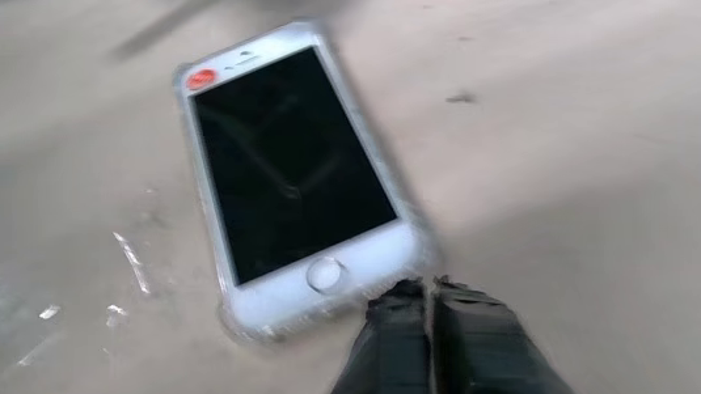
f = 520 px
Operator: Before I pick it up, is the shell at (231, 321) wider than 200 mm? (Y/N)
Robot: N
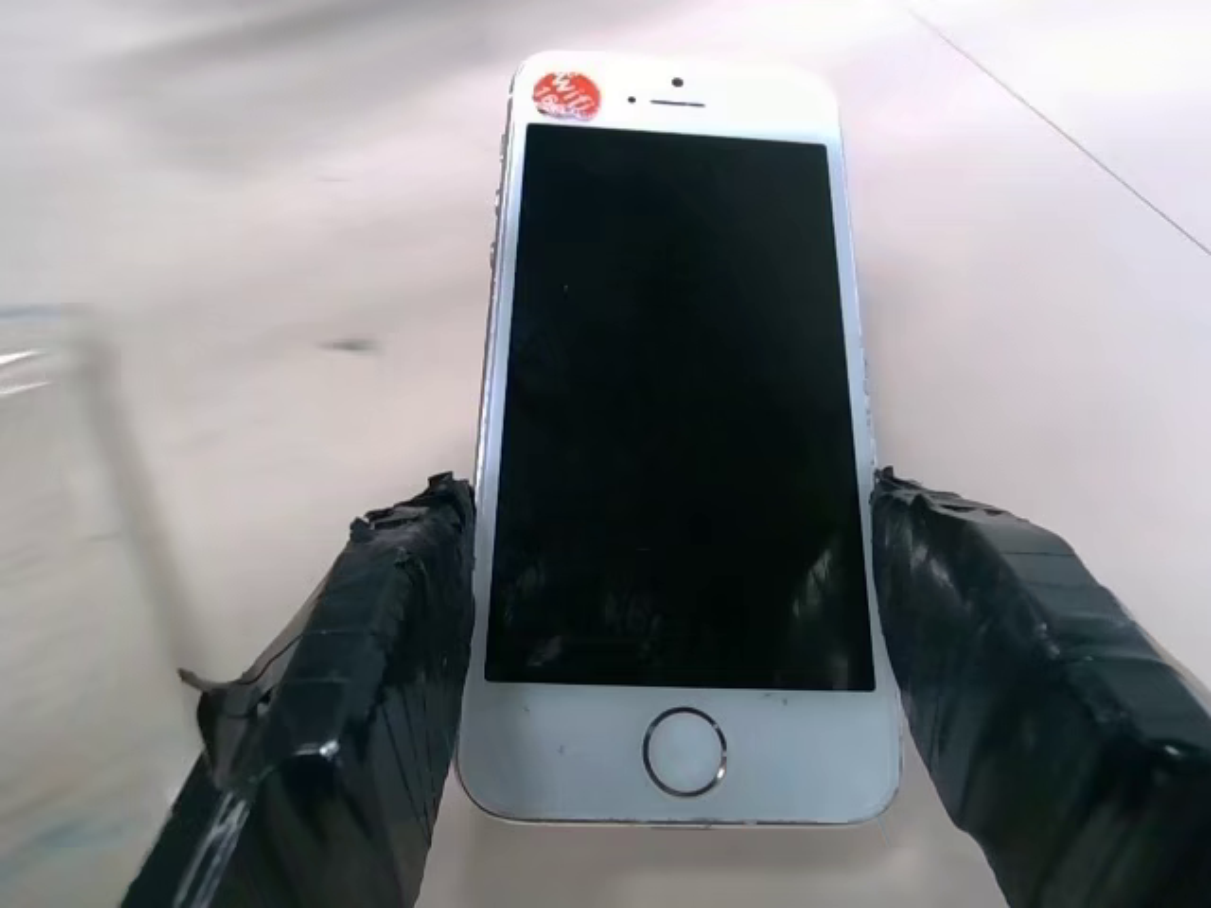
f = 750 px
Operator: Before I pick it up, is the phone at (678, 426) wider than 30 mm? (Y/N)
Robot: Y
